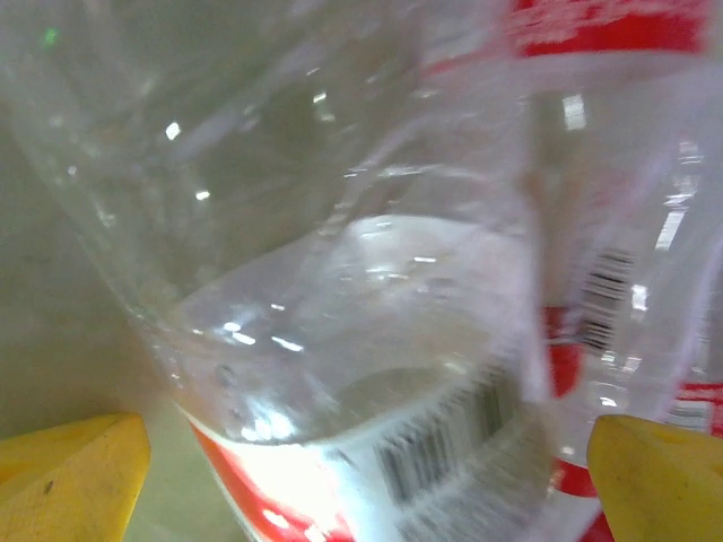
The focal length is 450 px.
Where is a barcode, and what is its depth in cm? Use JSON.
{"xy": [608, 281], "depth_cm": 11.7}
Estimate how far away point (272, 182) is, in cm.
10.3
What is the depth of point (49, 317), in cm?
8.1
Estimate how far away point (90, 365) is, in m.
0.087
